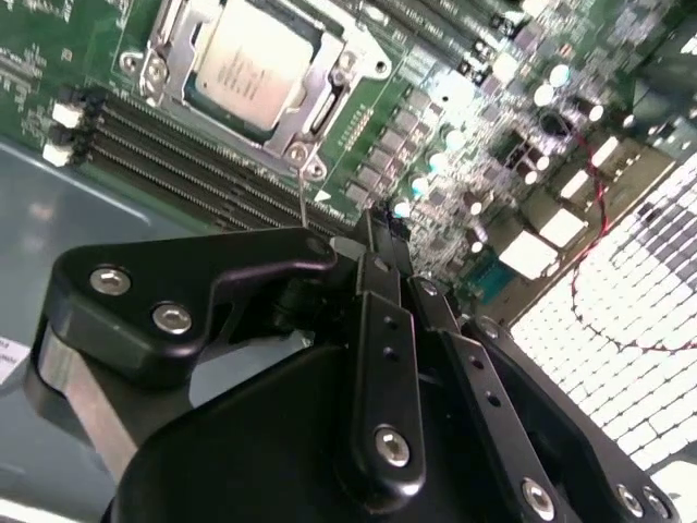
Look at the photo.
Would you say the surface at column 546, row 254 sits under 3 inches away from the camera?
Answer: no
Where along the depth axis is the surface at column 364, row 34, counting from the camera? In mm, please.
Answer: approximately 179 millimetres
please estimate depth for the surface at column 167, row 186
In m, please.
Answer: approximately 0.215 metres
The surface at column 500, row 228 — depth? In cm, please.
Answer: approximately 21.6 centimetres
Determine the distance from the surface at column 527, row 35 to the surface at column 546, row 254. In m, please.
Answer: approximately 0.094 metres
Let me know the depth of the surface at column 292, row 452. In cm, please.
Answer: approximately 6.4 centimetres
